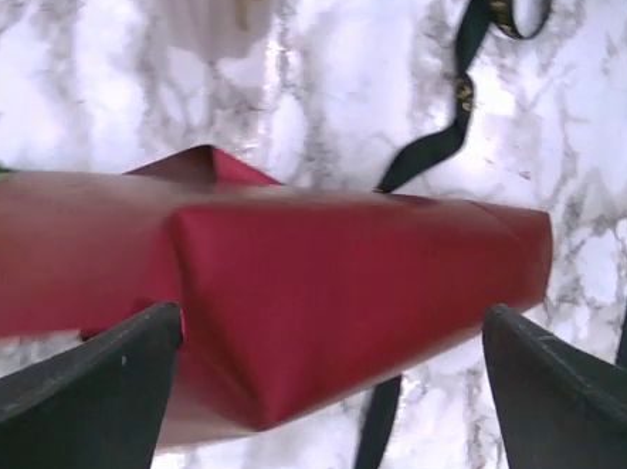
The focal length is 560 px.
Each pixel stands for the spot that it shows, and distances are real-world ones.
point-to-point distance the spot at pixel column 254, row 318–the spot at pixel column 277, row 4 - 0.281 meters
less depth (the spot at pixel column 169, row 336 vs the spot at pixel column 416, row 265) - the spot at pixel column 169, row 336
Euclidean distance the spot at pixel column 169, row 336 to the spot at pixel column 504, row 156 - 0.341 meters
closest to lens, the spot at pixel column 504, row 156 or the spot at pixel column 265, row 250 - the spot at pixel column 265, row 250
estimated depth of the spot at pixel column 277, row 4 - 0.405 meters
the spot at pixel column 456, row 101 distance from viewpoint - 0.416 meters
